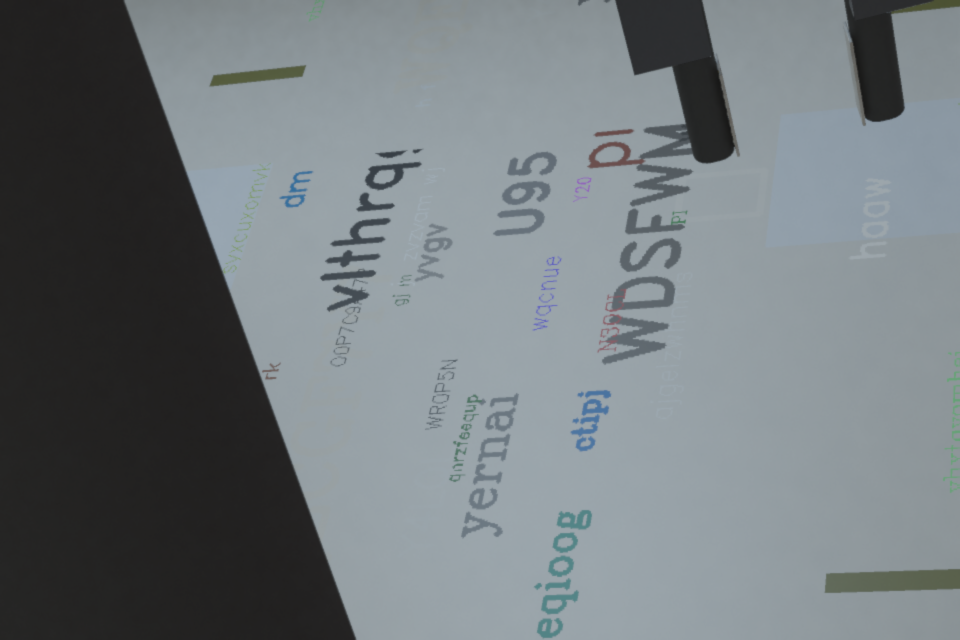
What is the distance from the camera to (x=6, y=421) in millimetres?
209

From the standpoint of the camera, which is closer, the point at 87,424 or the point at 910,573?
the point at 87,424

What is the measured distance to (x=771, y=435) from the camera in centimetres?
85.5

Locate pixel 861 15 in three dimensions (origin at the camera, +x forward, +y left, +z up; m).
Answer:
(0.652, -0.108, 0.086)

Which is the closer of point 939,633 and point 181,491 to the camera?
point 181,491

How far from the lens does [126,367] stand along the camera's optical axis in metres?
0.219

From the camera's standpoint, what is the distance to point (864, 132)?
3.149ft

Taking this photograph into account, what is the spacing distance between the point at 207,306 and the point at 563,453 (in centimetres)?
64.8

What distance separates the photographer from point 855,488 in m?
0.827

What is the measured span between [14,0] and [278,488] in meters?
0.069

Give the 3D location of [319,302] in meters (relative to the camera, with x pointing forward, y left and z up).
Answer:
(0.976, 0.068, 0.007)

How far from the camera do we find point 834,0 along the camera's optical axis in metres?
1.027

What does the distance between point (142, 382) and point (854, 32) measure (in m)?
0.474

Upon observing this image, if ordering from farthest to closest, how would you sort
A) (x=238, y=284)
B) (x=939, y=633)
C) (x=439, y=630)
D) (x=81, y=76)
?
(x=238, y=284), (x=439, y=630), (x=939, y=633), (x=81, y=76)

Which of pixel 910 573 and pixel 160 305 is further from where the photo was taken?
pixel 910 573

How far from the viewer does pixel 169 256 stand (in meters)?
0.225

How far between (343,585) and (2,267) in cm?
66.4

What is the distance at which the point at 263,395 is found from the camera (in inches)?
9.70

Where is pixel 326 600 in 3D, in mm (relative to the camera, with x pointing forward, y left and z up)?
(260, 17, -32)

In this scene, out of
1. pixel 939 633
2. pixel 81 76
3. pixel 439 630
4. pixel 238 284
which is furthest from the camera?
pixel 238 284

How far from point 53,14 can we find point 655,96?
82.0 centimetres

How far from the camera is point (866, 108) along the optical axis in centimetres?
68.7
